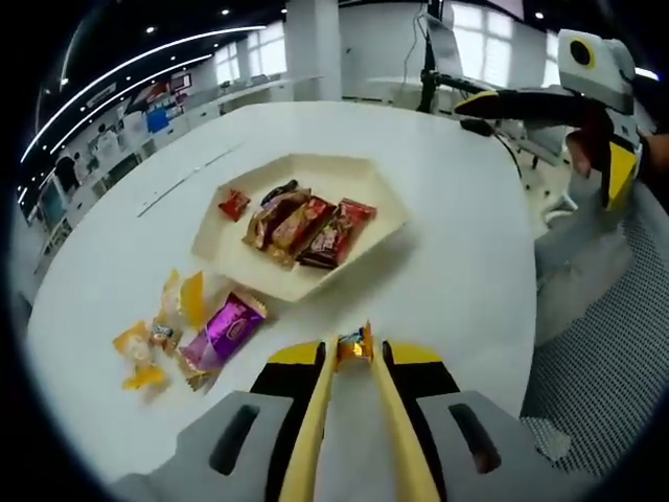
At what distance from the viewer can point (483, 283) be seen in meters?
0.169

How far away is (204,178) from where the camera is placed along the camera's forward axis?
32.8 centimetres

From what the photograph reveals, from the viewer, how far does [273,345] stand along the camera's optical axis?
14.0cm

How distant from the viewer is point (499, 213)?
23.5 cm

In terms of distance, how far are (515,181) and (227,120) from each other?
0.975m

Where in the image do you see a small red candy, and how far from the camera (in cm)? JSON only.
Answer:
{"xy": [233, 203], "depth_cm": 22.5}

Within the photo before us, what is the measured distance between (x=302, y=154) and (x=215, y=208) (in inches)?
5.28

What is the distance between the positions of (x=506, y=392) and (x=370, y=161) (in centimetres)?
27.0

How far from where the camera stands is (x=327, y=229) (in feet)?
0.632

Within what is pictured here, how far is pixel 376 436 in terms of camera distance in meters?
0.097

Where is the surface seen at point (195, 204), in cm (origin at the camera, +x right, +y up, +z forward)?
(-23.4, 6.5, 26.9)

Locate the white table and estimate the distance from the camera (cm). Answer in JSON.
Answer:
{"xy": [450, 261], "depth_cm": 18.7}

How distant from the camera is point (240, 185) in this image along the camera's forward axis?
24.6 centimetres

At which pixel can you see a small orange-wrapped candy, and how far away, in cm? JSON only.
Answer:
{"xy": [353, 346], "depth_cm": 12.2}

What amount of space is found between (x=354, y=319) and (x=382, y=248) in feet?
0.242

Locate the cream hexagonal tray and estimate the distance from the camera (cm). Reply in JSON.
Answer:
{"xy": [369, 194], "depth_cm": 24.3}

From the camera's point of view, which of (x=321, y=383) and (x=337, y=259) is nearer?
(x=321, y=383)

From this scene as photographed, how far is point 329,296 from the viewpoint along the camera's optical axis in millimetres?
168

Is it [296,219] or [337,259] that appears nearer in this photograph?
[337,259]

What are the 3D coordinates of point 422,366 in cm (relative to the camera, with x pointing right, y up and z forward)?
(2.9, -4.8, 7.7)

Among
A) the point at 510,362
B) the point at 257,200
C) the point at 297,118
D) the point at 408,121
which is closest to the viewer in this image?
the point at 510,362

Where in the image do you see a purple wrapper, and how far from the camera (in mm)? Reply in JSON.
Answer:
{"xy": [225, 333], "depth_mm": 129}
